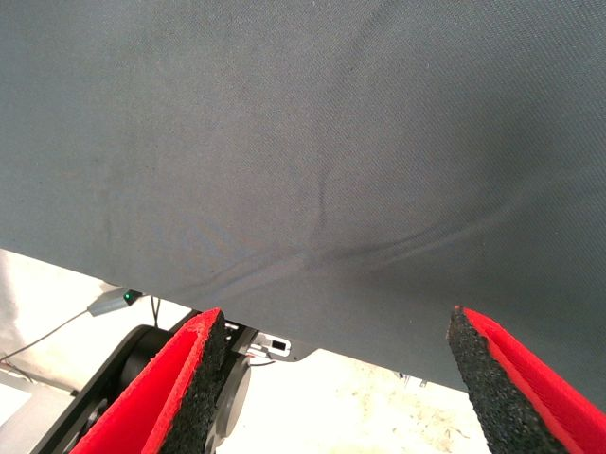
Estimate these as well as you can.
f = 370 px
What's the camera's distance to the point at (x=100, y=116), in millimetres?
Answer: 175 mm
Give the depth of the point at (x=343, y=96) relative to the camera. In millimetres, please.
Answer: 148 mm
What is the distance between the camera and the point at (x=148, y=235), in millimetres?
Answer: 200 mm
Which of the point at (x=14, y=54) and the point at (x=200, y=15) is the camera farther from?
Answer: The point at (x=14, y=54)
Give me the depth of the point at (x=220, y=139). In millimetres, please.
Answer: 167 mm
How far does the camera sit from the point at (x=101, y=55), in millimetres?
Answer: 161 mm
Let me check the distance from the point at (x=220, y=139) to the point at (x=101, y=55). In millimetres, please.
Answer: 64 mm
